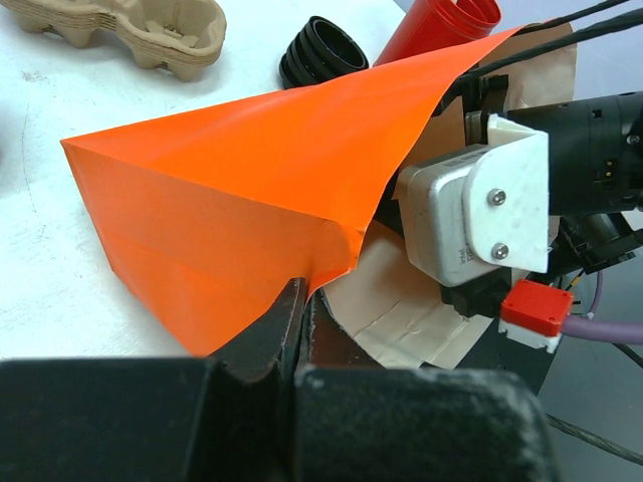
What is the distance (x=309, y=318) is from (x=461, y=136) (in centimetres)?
13.1

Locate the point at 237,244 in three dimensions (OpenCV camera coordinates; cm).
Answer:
(-3.3, 0.0, 16.2)

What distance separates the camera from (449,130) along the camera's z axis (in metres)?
0.191

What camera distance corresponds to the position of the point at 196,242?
18.3 cm

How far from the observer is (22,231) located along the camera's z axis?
0.313 metres

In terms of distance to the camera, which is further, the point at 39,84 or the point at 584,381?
the point at 584,381

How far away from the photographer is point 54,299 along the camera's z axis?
302 millimetres

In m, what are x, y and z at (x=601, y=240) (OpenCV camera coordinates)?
(0.344, -0.006, 0.476)

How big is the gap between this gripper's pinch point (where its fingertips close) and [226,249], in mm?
43

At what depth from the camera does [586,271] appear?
537 millimetres

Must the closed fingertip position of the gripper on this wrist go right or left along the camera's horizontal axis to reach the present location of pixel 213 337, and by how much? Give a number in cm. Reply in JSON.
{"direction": "left", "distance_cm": 5.0}

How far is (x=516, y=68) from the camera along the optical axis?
0.198 metres

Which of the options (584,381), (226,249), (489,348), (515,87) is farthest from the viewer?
(584,381)

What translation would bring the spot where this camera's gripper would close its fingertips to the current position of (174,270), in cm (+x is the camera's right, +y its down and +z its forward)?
(-7.2, -0.4, 6.0)

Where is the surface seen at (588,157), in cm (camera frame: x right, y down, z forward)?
(11.8, -3.9, 17.2)

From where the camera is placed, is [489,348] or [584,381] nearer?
[489,348]

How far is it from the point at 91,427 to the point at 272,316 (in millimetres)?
75

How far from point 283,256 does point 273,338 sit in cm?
5.8

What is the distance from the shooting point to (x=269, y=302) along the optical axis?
163 millimetres

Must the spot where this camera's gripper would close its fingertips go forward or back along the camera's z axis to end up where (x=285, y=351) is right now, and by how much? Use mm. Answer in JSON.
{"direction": "back", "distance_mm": 67}

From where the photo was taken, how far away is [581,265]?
0.515 m

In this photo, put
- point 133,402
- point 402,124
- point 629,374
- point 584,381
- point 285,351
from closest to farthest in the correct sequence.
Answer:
point 133,402 < point 285,351 < point 402,124 < point 584,381 < point 629,374

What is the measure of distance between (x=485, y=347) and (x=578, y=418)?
0.151 meters

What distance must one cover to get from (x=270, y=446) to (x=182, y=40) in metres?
0.490

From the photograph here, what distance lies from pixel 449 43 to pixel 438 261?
0.468m

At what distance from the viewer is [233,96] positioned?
46.6 cm

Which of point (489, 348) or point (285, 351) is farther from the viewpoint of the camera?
point (489, 348)
